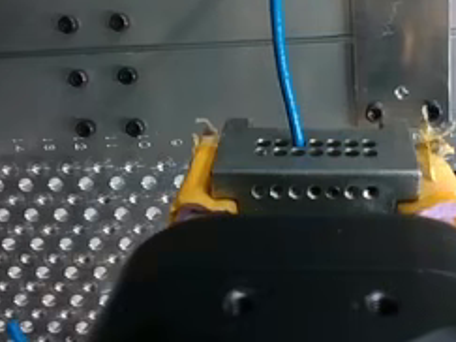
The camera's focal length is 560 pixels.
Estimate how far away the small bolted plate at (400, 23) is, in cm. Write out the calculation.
Physical size: about 5.1 cm
Edges: (351, 29), (449, 29)
Size in the image = 449 - 351 = 98 px
Depth = focal length * physical size / size in the image = 560 * 5.1 / 98 = 29.1 cm
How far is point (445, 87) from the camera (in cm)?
30.3
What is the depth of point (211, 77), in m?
0.32
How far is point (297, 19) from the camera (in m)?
0.31
